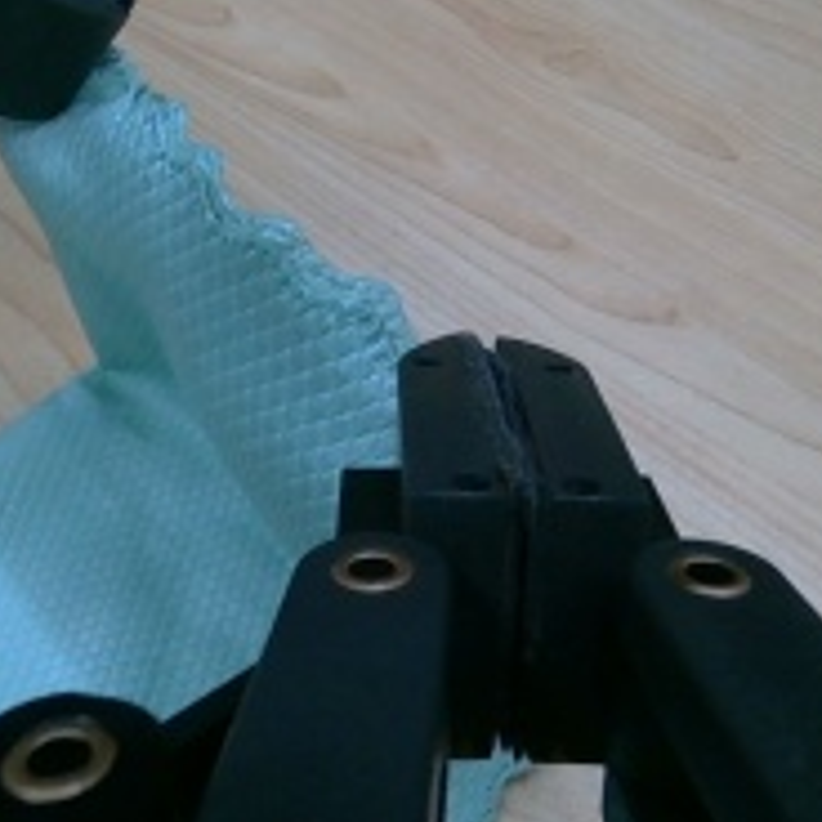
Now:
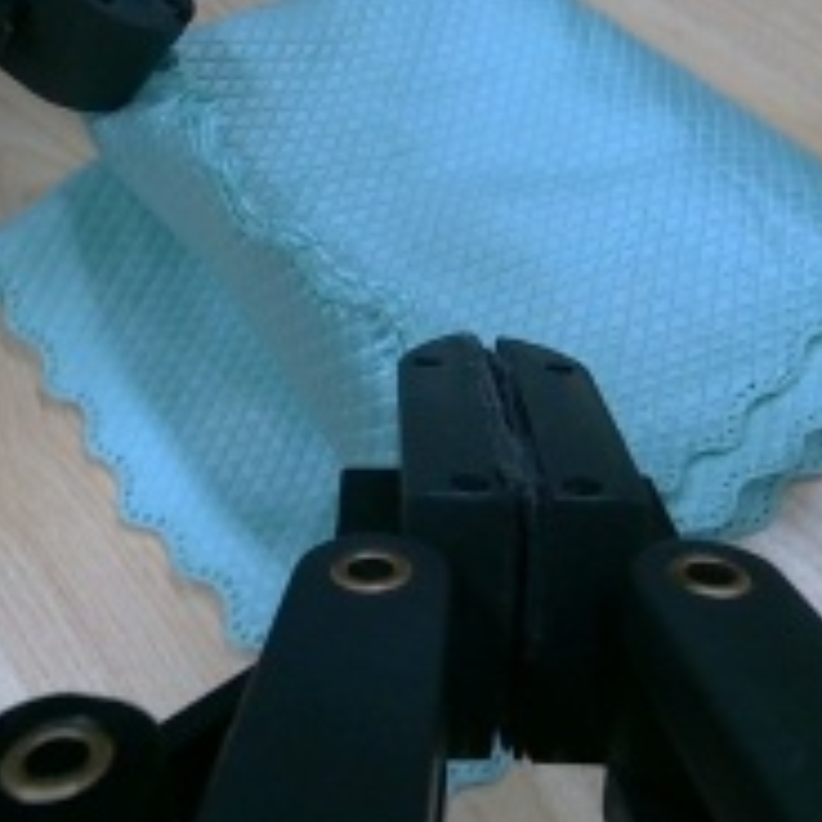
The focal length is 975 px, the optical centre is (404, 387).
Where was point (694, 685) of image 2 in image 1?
on the gripper
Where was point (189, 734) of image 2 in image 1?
on the gripper
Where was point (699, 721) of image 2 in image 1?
on the gripper
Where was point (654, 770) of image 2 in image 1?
on the gripper
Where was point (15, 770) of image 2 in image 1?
on the gripper
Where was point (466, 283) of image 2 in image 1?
out of view
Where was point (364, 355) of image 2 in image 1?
moved
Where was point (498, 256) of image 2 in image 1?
out of view
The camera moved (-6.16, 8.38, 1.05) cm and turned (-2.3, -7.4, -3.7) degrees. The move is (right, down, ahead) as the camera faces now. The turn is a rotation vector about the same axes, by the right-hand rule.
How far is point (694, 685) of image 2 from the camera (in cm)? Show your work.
Same point in image 1: it moves with the camera, so can't triangulate
Estimated depth ≈ 6.0 cm
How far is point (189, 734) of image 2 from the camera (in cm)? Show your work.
Same point in image 1: it moves with the camera, so can't triangulate
Estimated depth ≈ 6.3 cm
